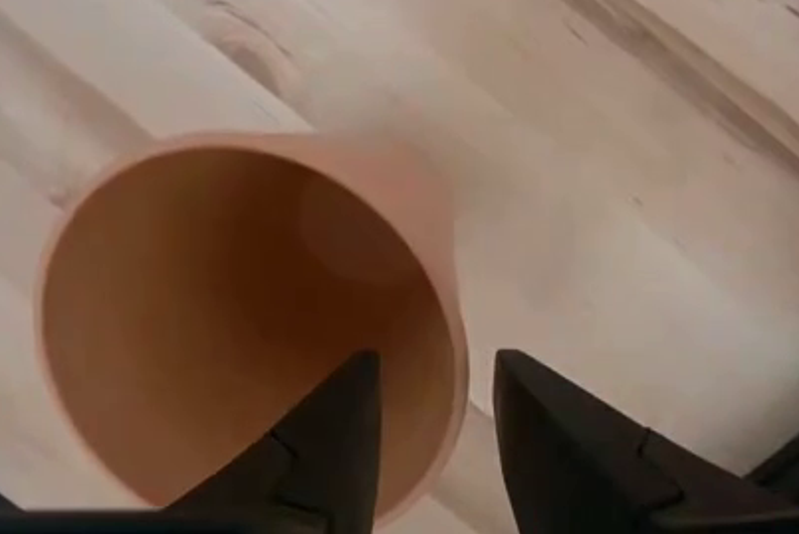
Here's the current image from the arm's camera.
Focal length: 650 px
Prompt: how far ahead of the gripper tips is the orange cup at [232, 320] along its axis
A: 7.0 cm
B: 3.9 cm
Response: A

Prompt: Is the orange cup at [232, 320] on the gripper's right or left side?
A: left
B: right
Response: A

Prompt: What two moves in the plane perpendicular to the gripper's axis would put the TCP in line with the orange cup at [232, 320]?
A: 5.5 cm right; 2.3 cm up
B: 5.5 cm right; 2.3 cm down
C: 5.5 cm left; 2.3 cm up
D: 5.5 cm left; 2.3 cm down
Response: D

